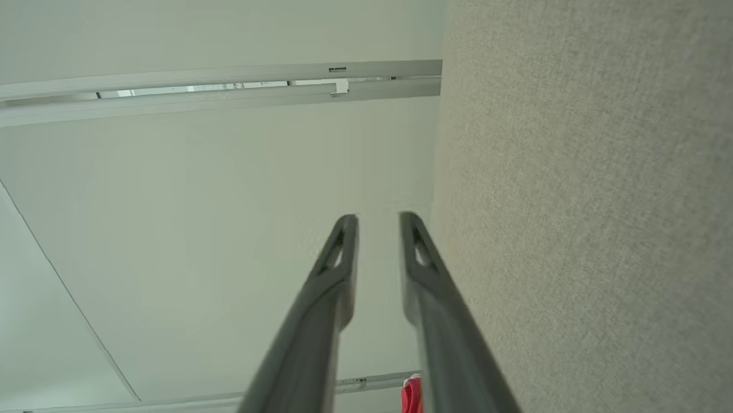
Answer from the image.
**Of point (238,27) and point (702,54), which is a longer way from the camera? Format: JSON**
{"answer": "point (238,27)"}

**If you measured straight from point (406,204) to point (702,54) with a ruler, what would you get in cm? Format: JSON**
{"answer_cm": 76.3}

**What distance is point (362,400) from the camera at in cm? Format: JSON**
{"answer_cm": 120.0}

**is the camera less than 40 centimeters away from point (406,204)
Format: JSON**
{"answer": false}

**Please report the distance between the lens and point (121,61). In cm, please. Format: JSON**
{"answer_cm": 65.7}

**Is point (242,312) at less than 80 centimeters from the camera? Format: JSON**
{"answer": false}

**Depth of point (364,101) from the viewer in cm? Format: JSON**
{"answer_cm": 73.6}

